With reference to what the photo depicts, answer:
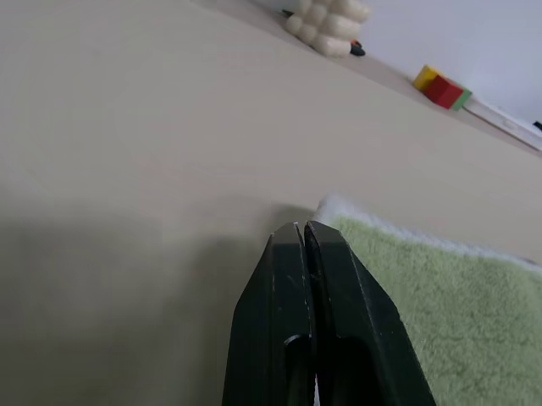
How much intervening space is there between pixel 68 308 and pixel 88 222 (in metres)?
0.027

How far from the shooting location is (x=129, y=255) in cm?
9.1

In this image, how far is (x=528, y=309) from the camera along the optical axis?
0.129 meters

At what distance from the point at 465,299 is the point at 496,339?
0.016 meters

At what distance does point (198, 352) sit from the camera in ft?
0.262

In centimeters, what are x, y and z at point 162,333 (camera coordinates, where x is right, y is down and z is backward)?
(-2.6, 3.1, -8.0)

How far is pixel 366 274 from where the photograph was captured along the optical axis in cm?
7.0

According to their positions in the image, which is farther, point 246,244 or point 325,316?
point 246,244

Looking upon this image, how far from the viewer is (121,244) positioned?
0.093 meters

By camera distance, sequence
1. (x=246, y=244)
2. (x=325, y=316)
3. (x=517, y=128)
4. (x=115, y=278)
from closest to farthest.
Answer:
(x=325, y=316)
(x=115, y=278)
(x=246, y=244)
(x=517, y=128)

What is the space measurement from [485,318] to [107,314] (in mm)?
124

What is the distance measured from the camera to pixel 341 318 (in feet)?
0.197

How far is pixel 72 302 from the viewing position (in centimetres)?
7.7

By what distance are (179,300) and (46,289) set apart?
31mm

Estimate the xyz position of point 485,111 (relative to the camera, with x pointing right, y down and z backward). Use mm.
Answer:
(448, -193, -684)

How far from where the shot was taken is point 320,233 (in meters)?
0.085

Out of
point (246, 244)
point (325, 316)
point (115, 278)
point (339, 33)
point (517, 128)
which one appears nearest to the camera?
point (325, 316)

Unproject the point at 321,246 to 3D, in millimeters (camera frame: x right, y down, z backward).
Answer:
(12, 10, -77)

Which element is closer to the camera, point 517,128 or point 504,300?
point 504,300

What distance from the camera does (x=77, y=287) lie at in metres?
0.080

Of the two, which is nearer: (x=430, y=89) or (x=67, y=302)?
(x=67, y=302)

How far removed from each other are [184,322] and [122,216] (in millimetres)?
38

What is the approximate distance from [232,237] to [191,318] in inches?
1.31
